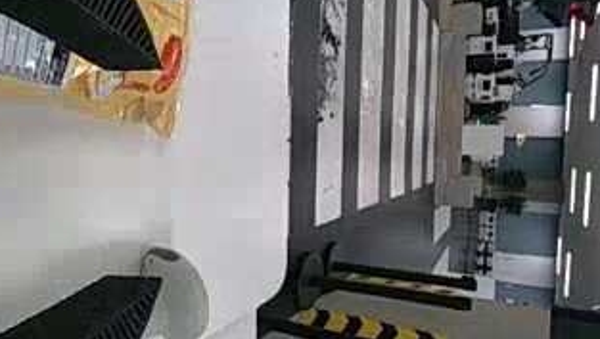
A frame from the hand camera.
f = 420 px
Between the spot at pixel (508, 152) and the spot at pixel (240, 46), the lens is nearest to the spot at pixel (240, 46).
Between the spot at pixel (273, 188) and the spot at pixel (593, 20), the lens is nearest to the spot at pixel (273, 188).
Between the spot at pixel (382, 25) and the spot at pixel (503, 106), the lens is nearest to the spot at pixel (382, 25).
The real-world distance between the spot at pixel (382, 25) and the spot at pixel (240, 46) is approximately 3.27 m.
The z-distance from the camera to the spot at pixel (20, 73) is 0.21 m.
As the crow flies, the spot at pixel (508, 152) to the spot at pixel (273, 188) is 14.14 m.
The distance separating the spot at pixel (503, 106) and the spot at pixel (20, 73) is roughly 10.34 m.
